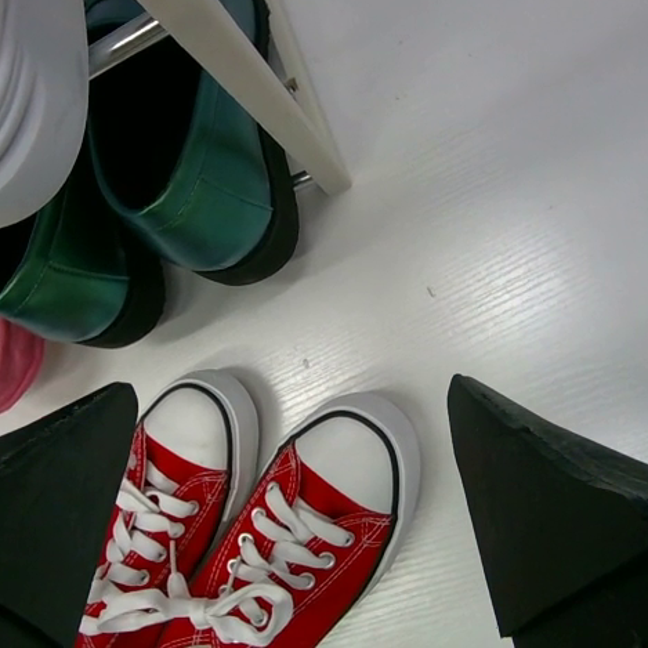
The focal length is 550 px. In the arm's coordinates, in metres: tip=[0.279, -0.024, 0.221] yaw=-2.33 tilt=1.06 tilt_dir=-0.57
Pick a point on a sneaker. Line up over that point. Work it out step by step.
Sneaker: pixel (321, 529)
Where the gripper would land: (407, 398)
Offset right in the image ≈ -0.041 m
Offset up in the image ≈ -0.070 m
Image right, in the arm's axes = (cos(yaw), sin(yaw)) = (cos(-2.33), sin(-2.33)) = (-0.688, -0.725)
Image up, in the arm's axes = (-sin(yaw), cos(yaw)) = (0.725, -0.688)
Move = offset right · image right + offset up · image up = -0.041 · (-0.688, -0.725) + (-0.070) · (0.725, -0.688) = (-0.023, 0.078) m
Target = tip + move = (0.279, -0.024) + (-0.023, 0.078) = (0.256, 0.054) m
Distance to move = √((-0.023)² + 0.078²) = 0.081 m
Lined up before moving (within 0.02 m)? 0.081 ≥ 0.02, so no
